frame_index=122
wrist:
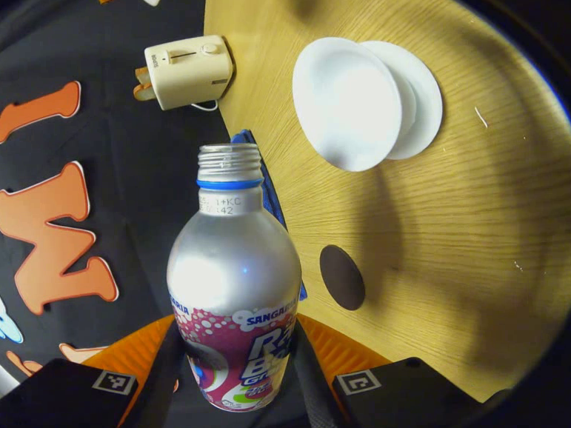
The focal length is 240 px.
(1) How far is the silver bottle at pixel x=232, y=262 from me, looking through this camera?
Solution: It's about 0.08 m away.
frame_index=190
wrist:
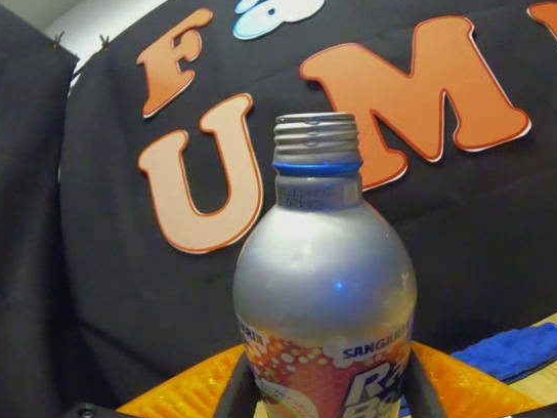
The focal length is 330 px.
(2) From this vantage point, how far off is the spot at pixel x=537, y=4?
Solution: Around 0.38 m.
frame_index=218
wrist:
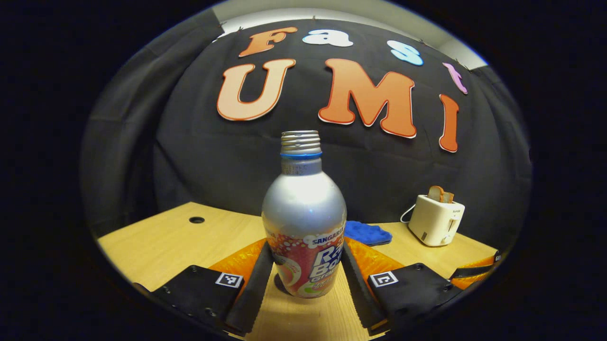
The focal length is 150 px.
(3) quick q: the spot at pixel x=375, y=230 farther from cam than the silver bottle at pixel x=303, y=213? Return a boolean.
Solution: true
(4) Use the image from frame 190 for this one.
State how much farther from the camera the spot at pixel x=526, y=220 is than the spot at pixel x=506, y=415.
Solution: Roughly 0.36 m.
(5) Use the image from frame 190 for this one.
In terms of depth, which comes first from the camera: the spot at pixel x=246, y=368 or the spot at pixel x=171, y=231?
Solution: Going with the spot at pixel x=246, y=368.
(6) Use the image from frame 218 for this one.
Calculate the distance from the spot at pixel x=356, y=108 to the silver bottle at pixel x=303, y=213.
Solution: Looks like 0.46 m.
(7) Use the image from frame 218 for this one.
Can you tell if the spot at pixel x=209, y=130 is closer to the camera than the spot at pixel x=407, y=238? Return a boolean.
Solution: false
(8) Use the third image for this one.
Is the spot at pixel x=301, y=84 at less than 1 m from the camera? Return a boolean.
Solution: true
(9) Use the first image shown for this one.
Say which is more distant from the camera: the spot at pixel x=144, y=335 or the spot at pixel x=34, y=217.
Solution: My answer is the spot at pixel x=34, y=217.
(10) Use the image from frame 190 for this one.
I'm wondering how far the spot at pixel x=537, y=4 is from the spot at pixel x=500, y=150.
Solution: I'd say 0.42 m.
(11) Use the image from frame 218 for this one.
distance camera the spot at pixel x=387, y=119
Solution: It's roughly 0.42 m from the lens.
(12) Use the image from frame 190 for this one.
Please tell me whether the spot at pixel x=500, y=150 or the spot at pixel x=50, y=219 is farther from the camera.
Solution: The spot at pixel x=50, y=219, by depth.
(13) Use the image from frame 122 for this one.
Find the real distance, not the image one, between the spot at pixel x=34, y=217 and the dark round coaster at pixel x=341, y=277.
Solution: Just about 0.69 m.
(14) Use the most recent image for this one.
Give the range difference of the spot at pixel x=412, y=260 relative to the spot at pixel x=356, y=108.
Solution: Estimated -0.18 m.
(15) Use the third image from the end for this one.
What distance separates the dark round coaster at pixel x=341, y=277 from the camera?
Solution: I'd say 0.31 m.
